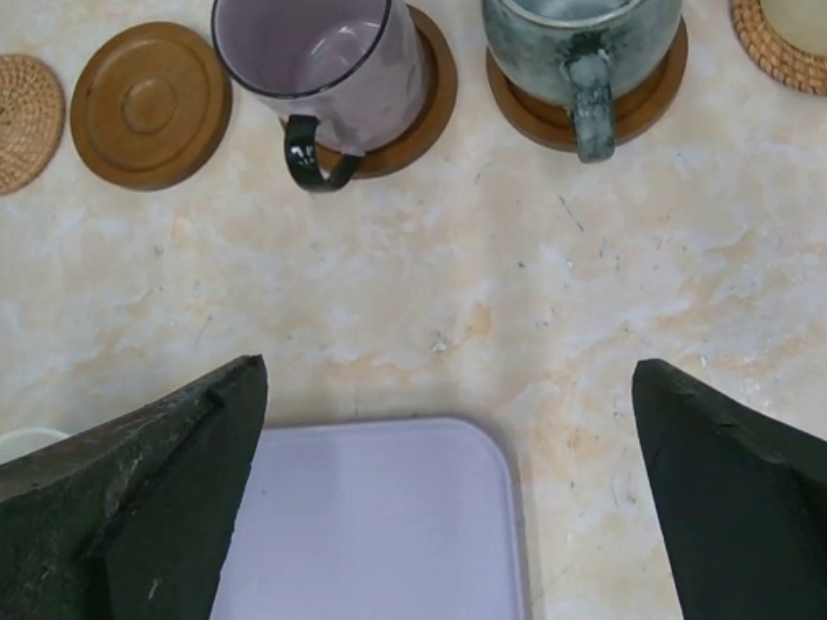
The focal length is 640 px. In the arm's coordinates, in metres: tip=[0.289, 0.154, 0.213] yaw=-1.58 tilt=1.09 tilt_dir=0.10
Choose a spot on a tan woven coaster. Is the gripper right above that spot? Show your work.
Tan woven coaster: at (804, 70)
Spot straight below the gripper: (534, 401)
Error right in the image ≈ 0.146 m
Error up in the image ≈ 0.168 m
Image right, in the arm's axes = (cos(yaw), sin(yaw)) = (cos(-1.58), sin(-1.58)) = (-0.009, -1.000)
Image up, in the arm's axes = (-sin(yaw), cos(yaw)) = (1.000, -0.009)
Move = error right × image right + error up × image up = 0.146 × (-0.009, -1.000) + 0.168 × (1.000, -0.009) = (0.167, -0.148) m
Goal = tip + move = (0.289, 0.154) + (0.167, -0.148) = (0.456, 0.006) m
Distance to move = √(0.167² + (-0.148)²) = 0.223 m
Lined up (within 0.02 m)? 0.223 ≥ 0.02, so no
